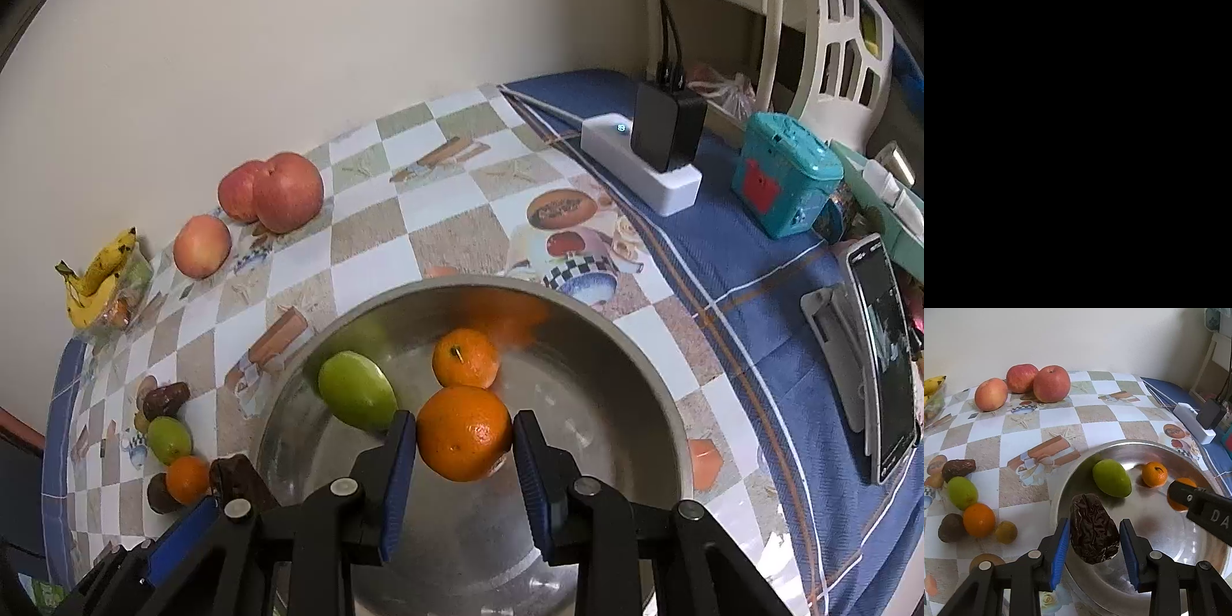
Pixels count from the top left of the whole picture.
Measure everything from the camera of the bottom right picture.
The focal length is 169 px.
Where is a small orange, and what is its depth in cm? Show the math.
Location: (1154, 474)
Opposite edges: (1152, 461), (1156, 487)
Span in pixels = sqrt((1156 - 1152)**2 + (487 - 461)**2) = 26 px
Actual span ~ 3.5 cm
Distance = focal length * actual span / span in pixels = 169 * 3.5 / 26 = 22.8 cm
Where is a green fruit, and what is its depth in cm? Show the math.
Location: (1111, 477)
Opposite edges: (1100, 460), (1123, 498)
Span in pixels = sqrt((1123 - 1100)**2 + (498 - 460)**2) = 44 px
Actual span ~ 5.3 cm
Distance = focal length * actual span / span in pixels = 169 * 5.3 / 44 = 20.4 cm
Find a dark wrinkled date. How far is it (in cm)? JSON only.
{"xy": [1093, 532], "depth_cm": 11.1}
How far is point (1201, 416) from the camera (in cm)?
29.4
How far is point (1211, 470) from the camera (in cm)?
26.4
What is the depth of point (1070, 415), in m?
0.28
